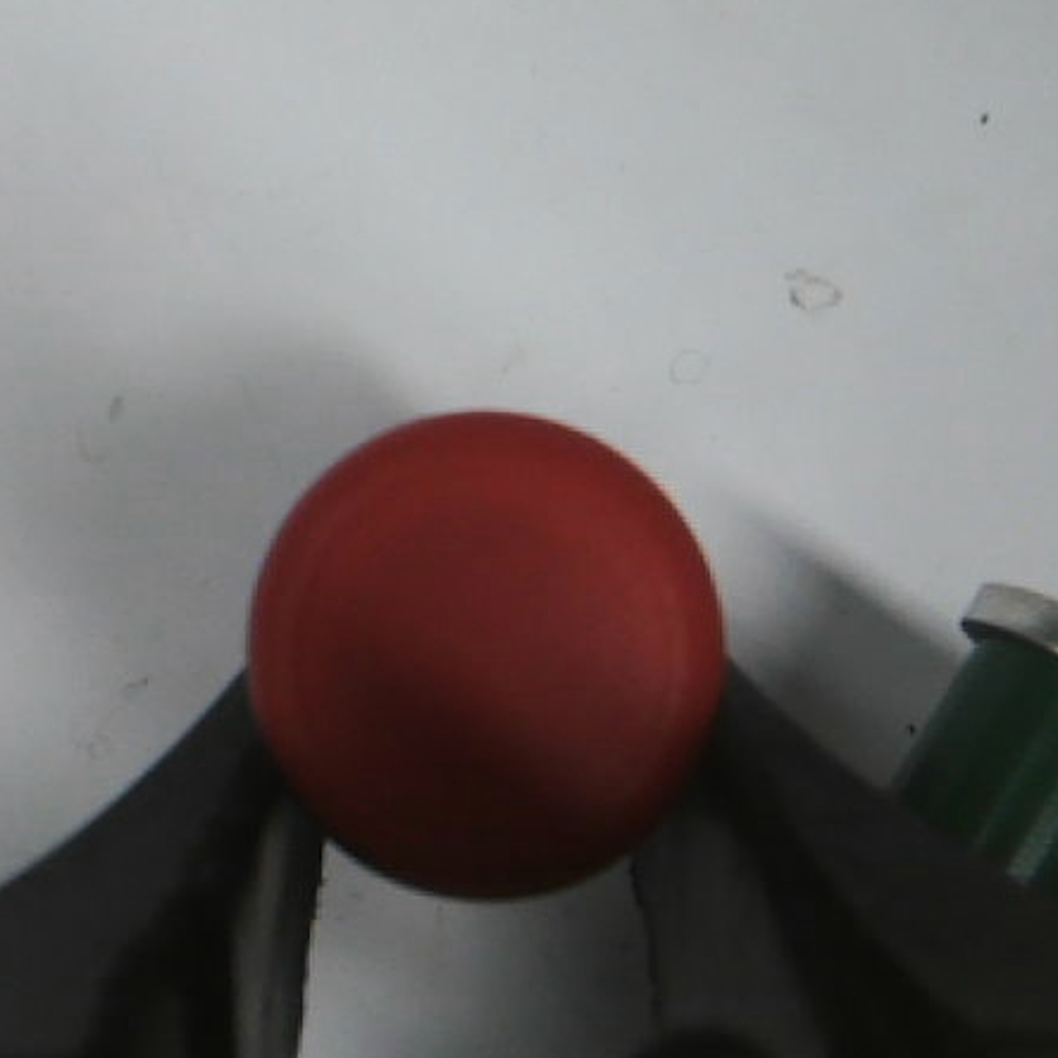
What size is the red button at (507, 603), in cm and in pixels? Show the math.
True span ≈ 3.8 cm
Edge pixels: (377, 865), (590, 439)
Span in pixels = √((590 − 377)² + (865 − 439)²) = 476 px
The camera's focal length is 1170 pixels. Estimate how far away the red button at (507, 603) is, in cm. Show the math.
Depth = focal length × true span ÷ span in pixels = 1170 × 3.8 ÷ 476 = 9.3 cm
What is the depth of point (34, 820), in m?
0.160
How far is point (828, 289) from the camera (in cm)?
18.3
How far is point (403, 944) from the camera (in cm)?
17.1
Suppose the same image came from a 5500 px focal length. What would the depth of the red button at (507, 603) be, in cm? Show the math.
Depth = focal length × true span ÷ span in pixels = 5500 × 3.8 ÷ 476 = 43.9 cm
